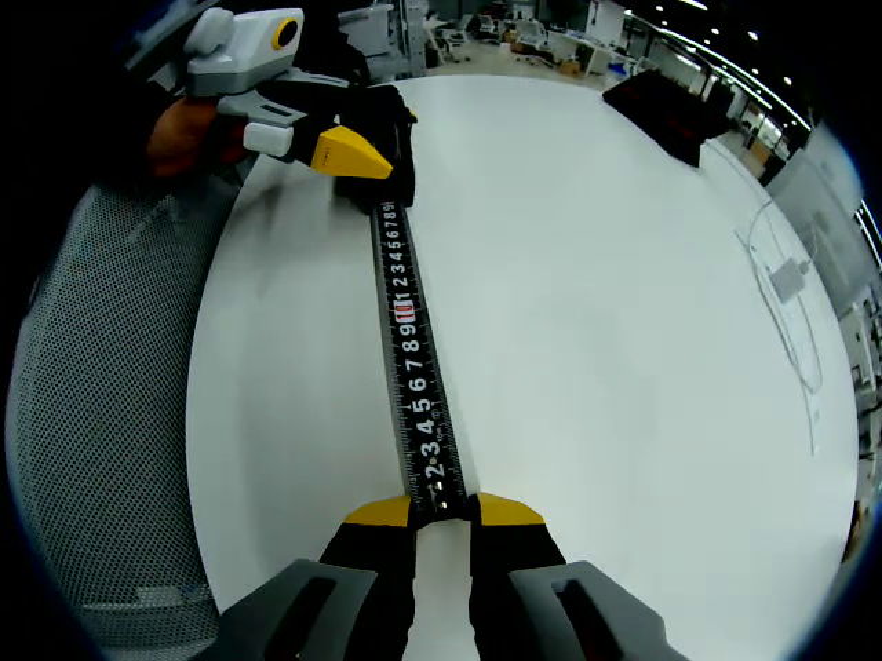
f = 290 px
Width across the black tape measure, please.
a: 2.1 centimeters b: 1.0 centimeters c: 0.4 centimeters d: 4.7 centimeters

a: 2.1 centimeters

depth of the black tape measure
a: 11.4 centimeters b: 18.2 centimeters

a: 11.4 centimeters

